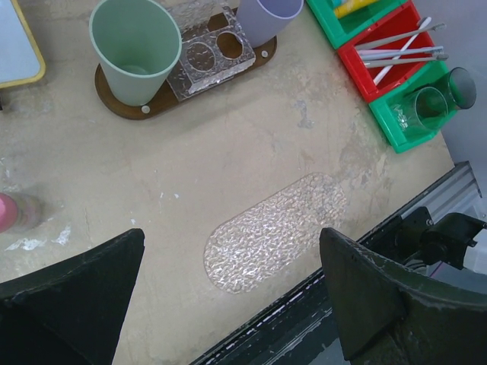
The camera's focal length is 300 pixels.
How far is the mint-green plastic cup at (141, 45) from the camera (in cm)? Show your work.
True size ≈ 8.7 cm
Endpoints: (101, 61), (179, 31)
Apparent size = sqrt((179 - 101)^2 + (61 - 31)^2) = 84 px
Distance = focal length * true size / apparent size = 300 * 8.7 / 84 = 31.1 cm
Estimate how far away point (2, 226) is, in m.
0.27
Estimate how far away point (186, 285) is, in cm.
44.2
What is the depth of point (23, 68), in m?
0.36
